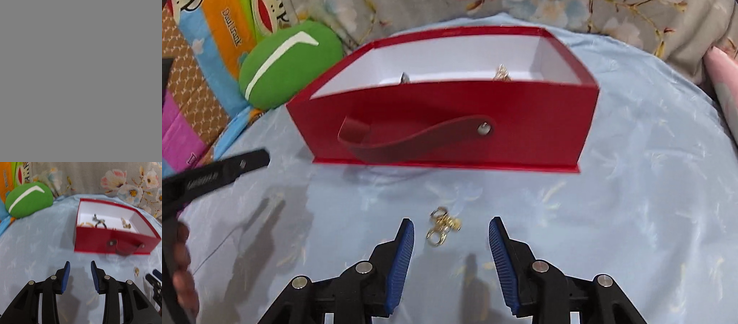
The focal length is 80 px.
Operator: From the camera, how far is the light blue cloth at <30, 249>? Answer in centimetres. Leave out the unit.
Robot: 22.0
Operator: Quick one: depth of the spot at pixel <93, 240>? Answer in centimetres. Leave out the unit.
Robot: 19.6
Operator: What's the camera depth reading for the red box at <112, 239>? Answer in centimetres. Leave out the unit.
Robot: 18.6
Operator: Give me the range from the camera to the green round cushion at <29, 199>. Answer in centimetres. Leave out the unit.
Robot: 33.8
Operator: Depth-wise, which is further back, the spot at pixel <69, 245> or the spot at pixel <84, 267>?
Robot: spot at pixel <69, 245>
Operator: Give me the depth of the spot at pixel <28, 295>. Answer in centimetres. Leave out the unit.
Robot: 4.4
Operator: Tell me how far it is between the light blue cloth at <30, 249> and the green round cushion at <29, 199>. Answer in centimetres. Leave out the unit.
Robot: 34.7
